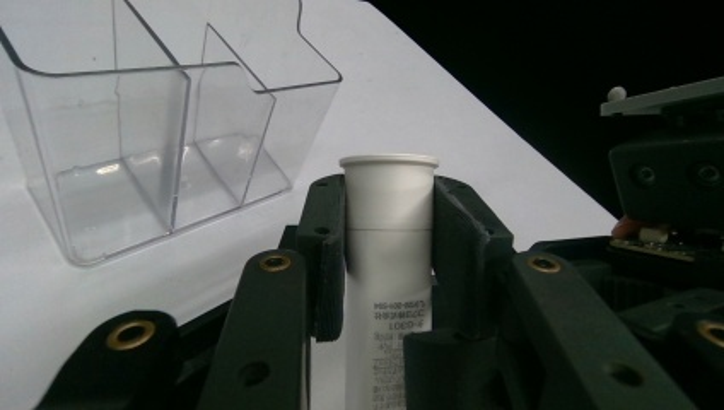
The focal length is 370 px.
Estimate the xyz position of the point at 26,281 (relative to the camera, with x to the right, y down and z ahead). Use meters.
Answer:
(-0.139, 0.031, 0.153)

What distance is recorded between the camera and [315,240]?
0.08 m

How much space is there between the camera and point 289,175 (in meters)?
0.23

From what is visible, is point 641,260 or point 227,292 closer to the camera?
point 641,260

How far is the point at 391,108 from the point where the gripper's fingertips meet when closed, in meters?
0.28

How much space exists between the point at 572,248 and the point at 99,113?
17.4 centimetres

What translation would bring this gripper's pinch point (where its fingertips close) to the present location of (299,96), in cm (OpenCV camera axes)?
(-3.9, -5.3, 6.2)

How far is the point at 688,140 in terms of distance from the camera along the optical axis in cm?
11.9

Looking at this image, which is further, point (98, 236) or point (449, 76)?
point (449, 76)

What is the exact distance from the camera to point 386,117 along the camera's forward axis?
35.4cm

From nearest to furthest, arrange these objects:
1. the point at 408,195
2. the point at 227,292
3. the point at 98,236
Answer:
the point at 408,195 → the point at 98,236 → the point at 227,292

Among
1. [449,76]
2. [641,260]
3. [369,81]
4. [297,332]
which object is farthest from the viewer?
[449,76]

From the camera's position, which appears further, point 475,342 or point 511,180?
point 511,180

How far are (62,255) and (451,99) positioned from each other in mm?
400

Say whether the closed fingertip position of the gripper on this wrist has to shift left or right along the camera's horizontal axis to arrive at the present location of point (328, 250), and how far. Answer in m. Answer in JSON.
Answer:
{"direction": "left", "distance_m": 0.017}

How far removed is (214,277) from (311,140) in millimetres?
91

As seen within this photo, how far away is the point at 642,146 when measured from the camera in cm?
13.2

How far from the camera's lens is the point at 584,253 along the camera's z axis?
14.5 cm

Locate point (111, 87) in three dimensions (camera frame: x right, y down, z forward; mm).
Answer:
(-74, -35, 109)

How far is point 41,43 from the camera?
0.17 metres

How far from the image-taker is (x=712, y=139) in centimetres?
11.4

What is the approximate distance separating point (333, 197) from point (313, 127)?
118mm

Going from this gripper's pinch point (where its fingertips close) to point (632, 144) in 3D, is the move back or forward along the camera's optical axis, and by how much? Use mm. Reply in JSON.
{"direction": "forward", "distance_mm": 25}

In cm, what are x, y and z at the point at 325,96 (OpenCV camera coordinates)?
(-1.9, -5.5, 18.8)

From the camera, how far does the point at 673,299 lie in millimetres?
91

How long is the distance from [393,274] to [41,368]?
14.2cm

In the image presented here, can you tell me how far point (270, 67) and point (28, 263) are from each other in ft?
0.48
